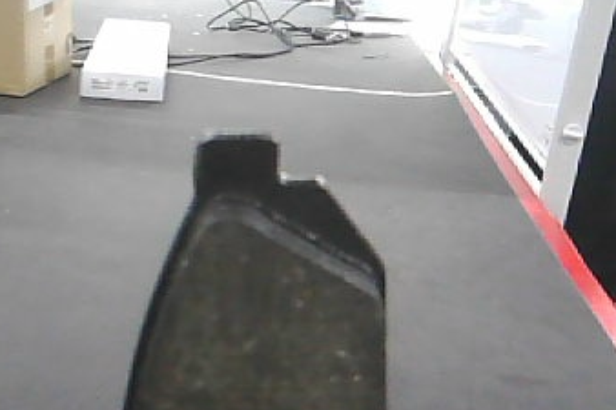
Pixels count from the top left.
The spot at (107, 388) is 0mm above the tabletop.
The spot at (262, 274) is 301mm above the tabletop.
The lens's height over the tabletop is 345mm.
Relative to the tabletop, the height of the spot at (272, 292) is 299mm.
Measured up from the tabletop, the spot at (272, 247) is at 304mm.
